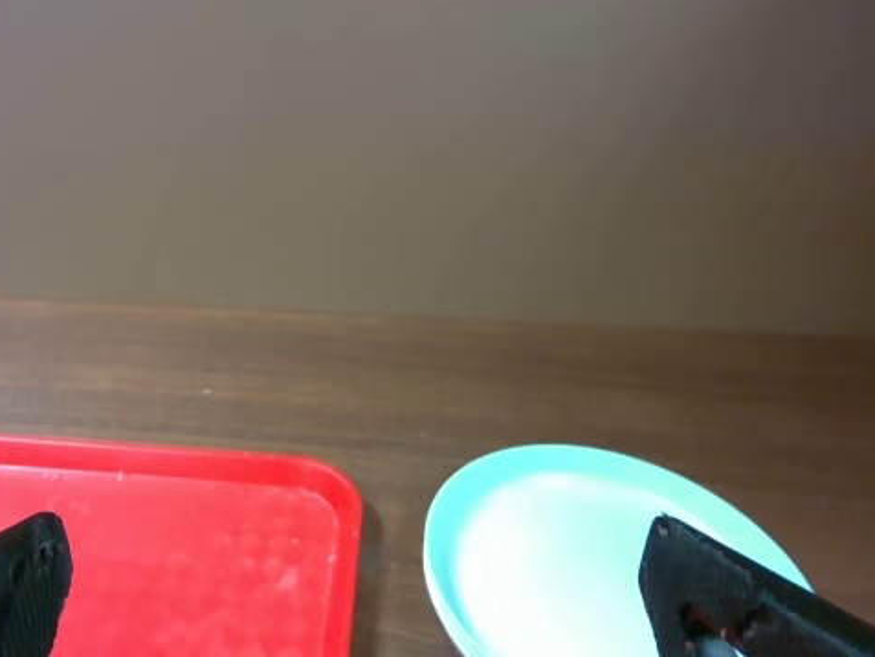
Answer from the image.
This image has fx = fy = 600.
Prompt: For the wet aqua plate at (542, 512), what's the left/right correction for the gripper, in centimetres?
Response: right: 11.1 cm

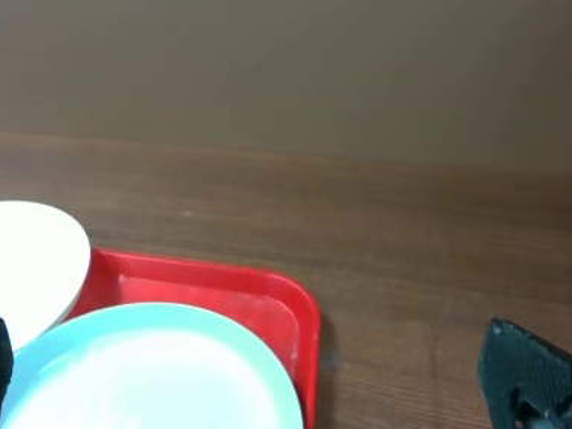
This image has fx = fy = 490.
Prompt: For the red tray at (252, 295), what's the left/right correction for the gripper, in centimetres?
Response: right: 0.4 cm

